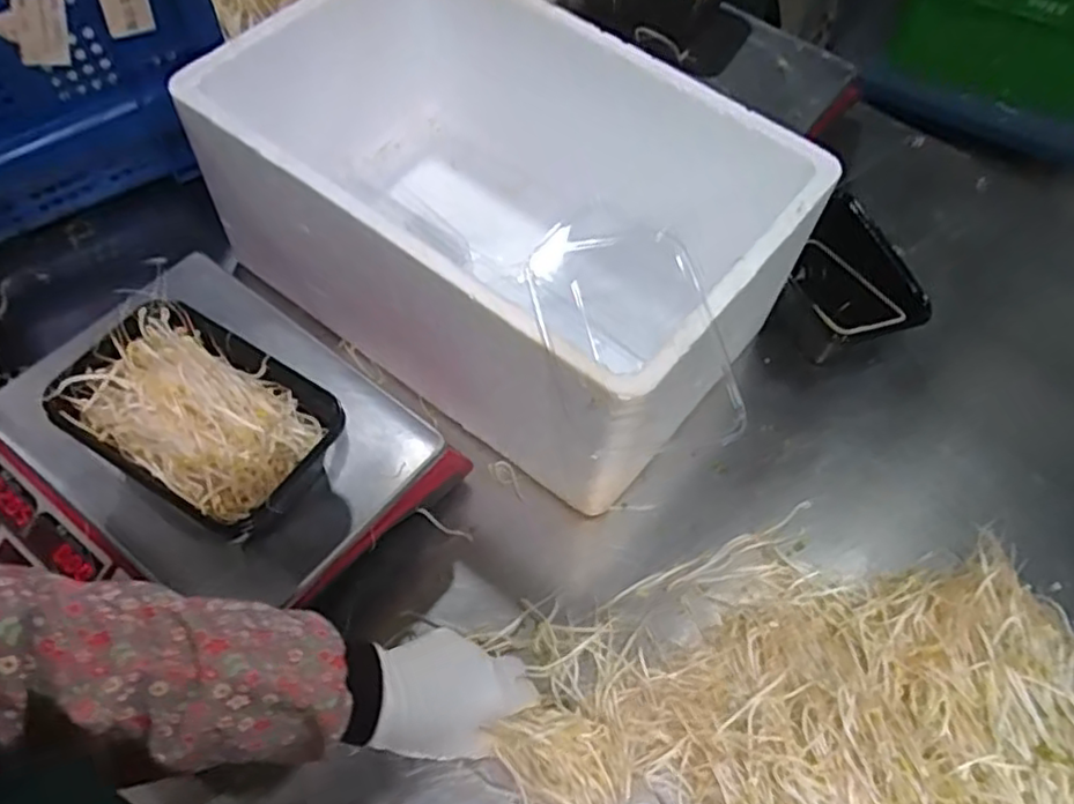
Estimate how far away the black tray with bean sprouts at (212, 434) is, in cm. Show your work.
Endpoints: (88, 349), (312, 487)
Actual size ~ 18.4 cm
Apparent size = sqrt((312 - 88)**2 + (487 - 349)**2) = 263 px
Focal length ~ 750 px
Depth = focal length * actual size / apparent size = 750 * 18.4 / 263 = 52.5 cm
